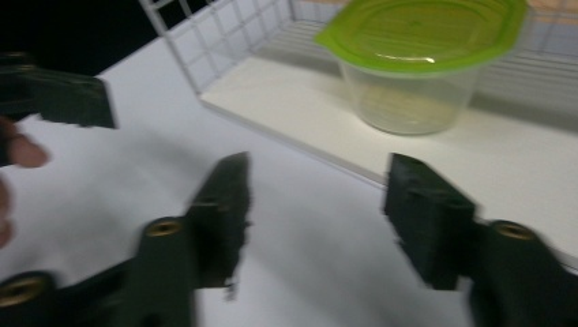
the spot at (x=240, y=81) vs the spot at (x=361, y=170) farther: spot at (x=240, y=81)
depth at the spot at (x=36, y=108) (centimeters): 14.2
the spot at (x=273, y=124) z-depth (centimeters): 23.4
